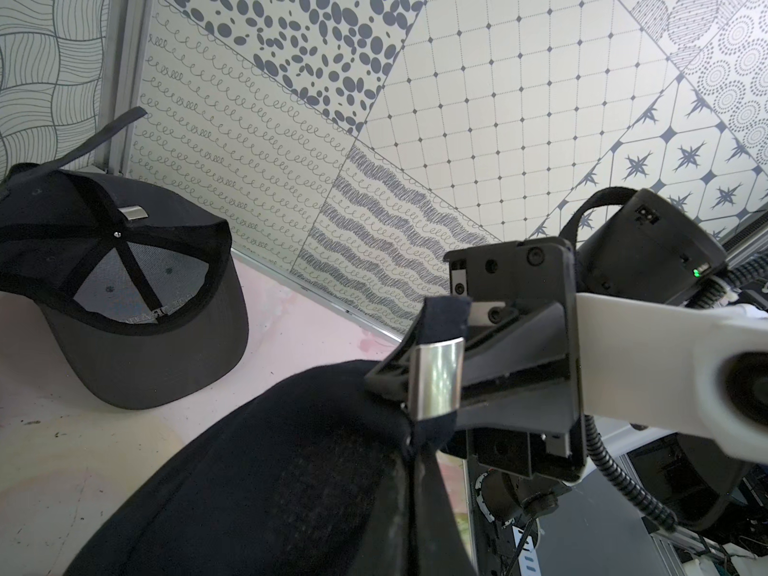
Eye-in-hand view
<question>To aim straight at the strap located at (443, 315), how far up or down in the gripper's frame should the gripper travel?</question>
<answer>up 4.0 cm</answer>
<question>What lateral correction lines the TCP up with the strap located at (443, 315)?</question>
<answer>right 0.9 cm</answer>
<question>Compute the depth of the strap located at (443, 315) in camera coordinates.</question>
<answer>9.0 cm</answer>
